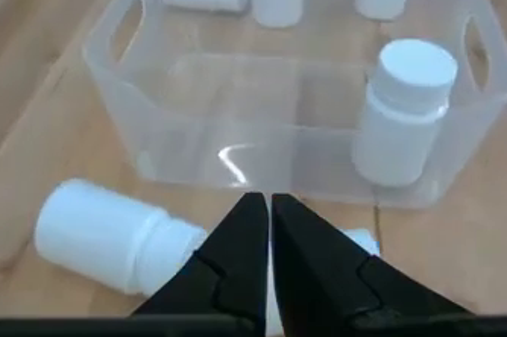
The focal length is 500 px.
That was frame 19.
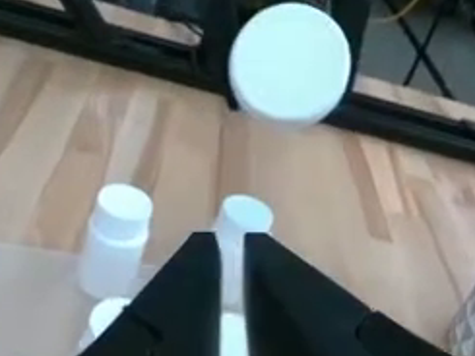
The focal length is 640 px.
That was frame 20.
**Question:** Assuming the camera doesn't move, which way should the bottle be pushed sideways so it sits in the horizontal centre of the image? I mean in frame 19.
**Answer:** left

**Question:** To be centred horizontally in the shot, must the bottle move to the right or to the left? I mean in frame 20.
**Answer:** right

